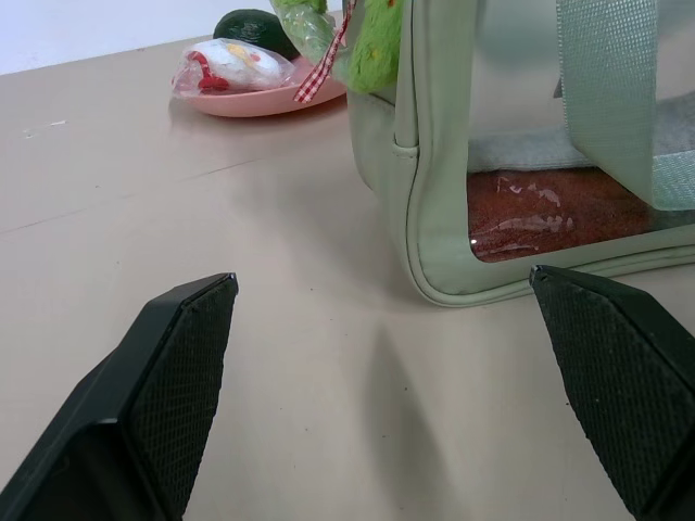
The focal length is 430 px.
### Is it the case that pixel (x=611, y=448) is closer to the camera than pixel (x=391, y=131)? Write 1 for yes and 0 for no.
1

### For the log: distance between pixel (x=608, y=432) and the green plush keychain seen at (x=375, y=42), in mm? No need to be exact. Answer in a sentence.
That's roughly 121mm.

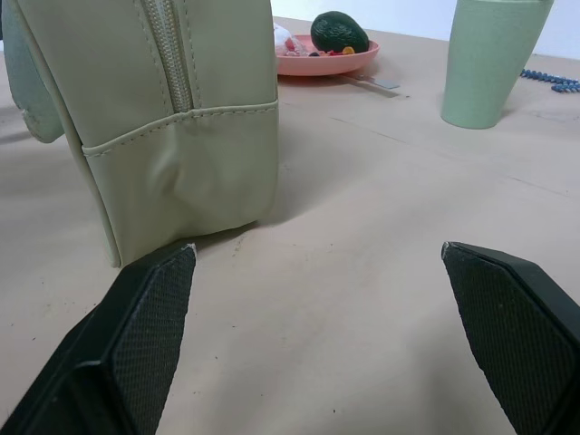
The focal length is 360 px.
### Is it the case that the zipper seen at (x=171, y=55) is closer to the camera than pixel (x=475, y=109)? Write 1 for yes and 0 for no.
1

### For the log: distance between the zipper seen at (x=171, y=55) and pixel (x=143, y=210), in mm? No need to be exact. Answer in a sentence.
That's roughly 68mm.

